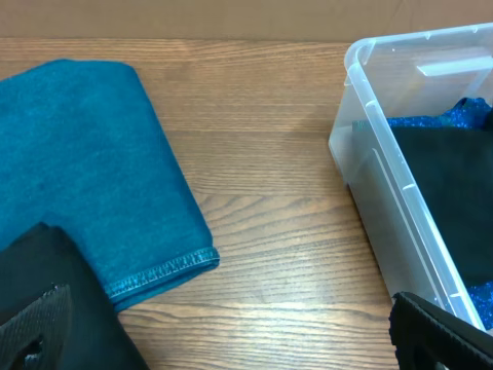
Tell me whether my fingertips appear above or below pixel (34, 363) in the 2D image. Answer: In the 2D image, the fingertips are above pixel (34, 363).
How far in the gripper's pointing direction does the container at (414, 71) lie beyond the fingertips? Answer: Approx. 0.286 m.
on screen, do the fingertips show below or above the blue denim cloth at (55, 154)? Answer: In the image, the fingertips are below the blue denim cloth at (55, 154).
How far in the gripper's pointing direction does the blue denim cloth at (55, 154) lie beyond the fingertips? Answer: Approx. 0.258 m.
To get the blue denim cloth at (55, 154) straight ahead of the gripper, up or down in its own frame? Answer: In the end effector's frame, pointing straight at the blue denim cloth at (55, 154) requires the gripper to move down.
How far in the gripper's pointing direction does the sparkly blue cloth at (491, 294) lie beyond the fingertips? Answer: Approx. 0.152 m.
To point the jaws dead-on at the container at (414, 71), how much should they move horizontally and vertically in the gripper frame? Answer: To center the container at (414, 71) on the tool axis, the gripper moves 0.190 m to the right and 0.028 m up.
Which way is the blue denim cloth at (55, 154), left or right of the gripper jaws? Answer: Hmm, left.
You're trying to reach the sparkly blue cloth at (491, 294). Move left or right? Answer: Right, no doubt.
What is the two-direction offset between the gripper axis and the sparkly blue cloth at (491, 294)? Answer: Move the gripper 0.234 m to the right and 0.145 m down.
